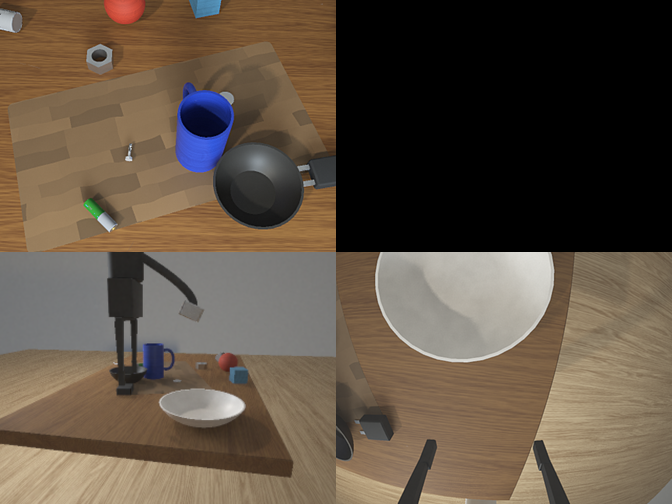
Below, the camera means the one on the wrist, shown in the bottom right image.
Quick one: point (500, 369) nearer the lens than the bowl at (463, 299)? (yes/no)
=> No
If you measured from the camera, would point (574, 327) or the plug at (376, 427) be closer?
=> Closer: the plug at (376, 427)
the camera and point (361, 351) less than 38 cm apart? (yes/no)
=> Yes
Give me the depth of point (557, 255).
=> Around 16.0 cm.
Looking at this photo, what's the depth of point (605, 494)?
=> I'd say 171.8 cm.
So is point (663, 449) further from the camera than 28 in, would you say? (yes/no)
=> Yes
